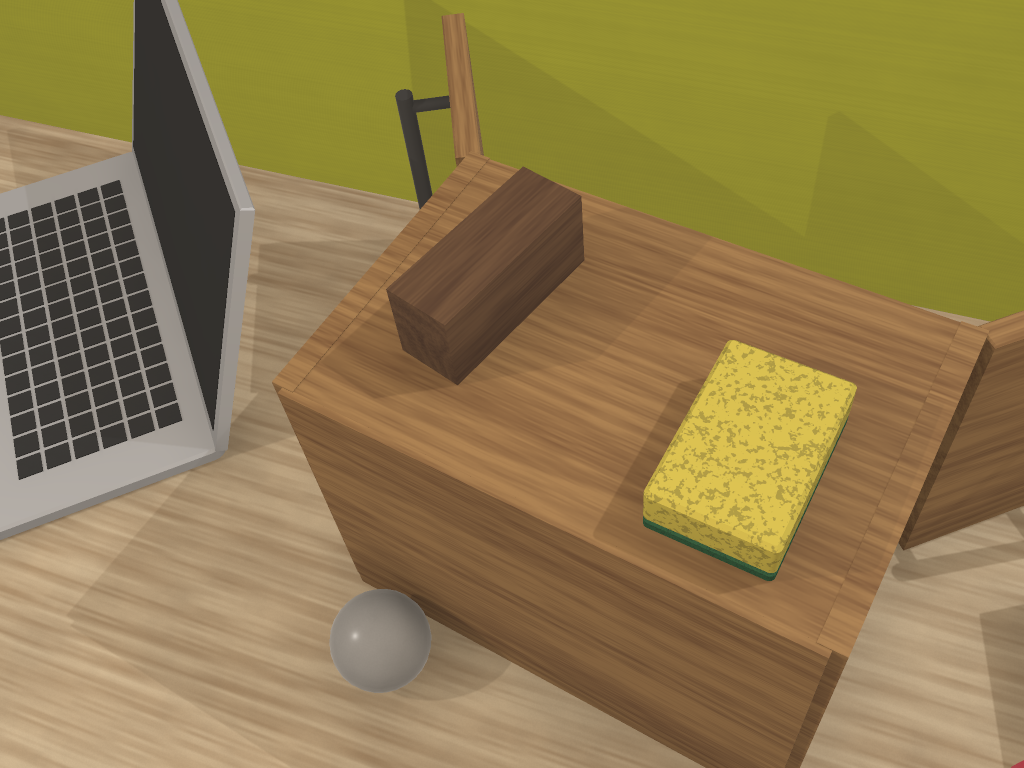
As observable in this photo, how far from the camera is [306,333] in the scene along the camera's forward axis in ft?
2.533

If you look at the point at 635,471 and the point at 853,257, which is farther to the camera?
the point at 853,257

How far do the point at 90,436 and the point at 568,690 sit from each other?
36.6 cm

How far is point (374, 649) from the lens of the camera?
568 mm

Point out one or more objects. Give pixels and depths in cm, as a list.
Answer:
- sponge [748,458]: 41.8 cm
- ball [380,640]: 56.9 cm

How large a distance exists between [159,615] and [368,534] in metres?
0.166

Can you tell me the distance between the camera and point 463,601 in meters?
0.576

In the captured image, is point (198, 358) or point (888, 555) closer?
point (888, 555)

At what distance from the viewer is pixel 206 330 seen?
0.683 metres

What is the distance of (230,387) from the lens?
0.664 m

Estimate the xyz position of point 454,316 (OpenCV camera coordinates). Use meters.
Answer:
(-0.025, -0.029, 0.453)

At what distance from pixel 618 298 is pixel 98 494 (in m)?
0.387

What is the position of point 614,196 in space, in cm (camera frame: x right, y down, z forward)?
(10.1, -18.4, 104.2)

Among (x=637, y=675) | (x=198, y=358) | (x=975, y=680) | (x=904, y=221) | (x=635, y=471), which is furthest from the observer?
(x=904, y=221)

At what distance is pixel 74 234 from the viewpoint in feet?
2.743

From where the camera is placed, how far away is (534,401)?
47.6 cm

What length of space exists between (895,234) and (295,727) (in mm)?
671

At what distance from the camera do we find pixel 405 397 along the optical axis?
1.586 feet
